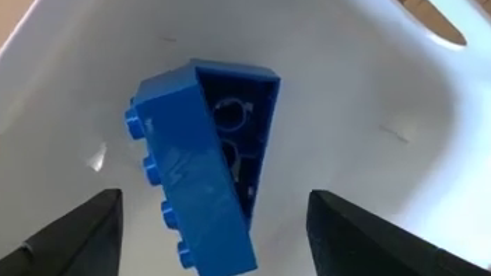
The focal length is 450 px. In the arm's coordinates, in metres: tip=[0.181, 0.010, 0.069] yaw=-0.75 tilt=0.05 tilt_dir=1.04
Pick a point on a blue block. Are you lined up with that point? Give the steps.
Blue block: at (206, 170)
Going straight down, the gripper lands at: (215, 170)
Error right in the image ≈ -0.003 m
Error up in the image ≈ 0.000 m
Image right, in the arm's axes = (cos(yaw), sin(yaw)) = (cos(-0.75), sin(-0.75)) = (0.732, -0.682)
Image up, in the arm's axes = (-sin(yaw), cos(yaw)) = (0.682, 0.732)
Move = error right * image right + error up * image up = -0.003 * (0.732, -0.682) + 0.000 * (0.682, 0.732) = (-0.002, 0.002) m
Target = tip + move = (0.181, 0.010) + (-0.002, 0.002) = (0.179, 0.012) m
Length of the move = sqrt((-0.002)^2 + 0.002^2) = 0.003 m
Lined up (within 0.02 m)? 0.003 < 0.02, so yes
